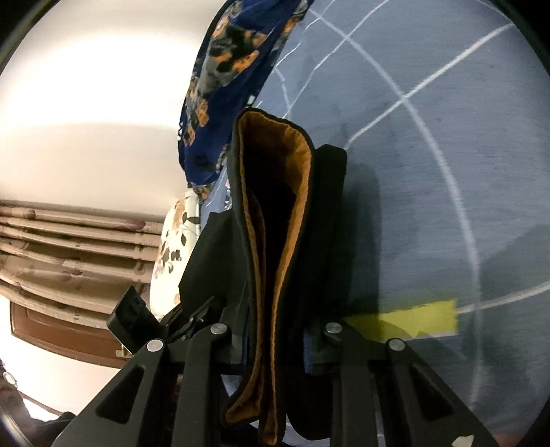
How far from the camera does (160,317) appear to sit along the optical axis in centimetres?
89.6

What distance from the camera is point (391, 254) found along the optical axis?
4.14 inches

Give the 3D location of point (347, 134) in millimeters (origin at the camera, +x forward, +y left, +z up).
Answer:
(145, -57, 77)

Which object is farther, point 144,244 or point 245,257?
point 144,244

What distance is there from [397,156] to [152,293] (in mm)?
1118

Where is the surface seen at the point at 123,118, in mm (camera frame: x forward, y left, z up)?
(533, 541, 415)

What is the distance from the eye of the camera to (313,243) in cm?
9.5

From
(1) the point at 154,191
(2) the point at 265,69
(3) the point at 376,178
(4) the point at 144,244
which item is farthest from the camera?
(4) the point at 144,244

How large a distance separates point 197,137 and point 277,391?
570 mm

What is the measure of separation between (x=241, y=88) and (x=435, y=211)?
1.371 feet

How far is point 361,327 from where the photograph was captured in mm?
116

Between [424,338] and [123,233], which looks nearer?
[424,338]

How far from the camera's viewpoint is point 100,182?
0.816 metres

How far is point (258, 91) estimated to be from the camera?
1.207ft

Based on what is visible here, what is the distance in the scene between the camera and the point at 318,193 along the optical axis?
9.9 cm

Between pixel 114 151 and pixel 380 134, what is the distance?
38.37 inches

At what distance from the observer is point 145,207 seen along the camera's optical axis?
1.106 m
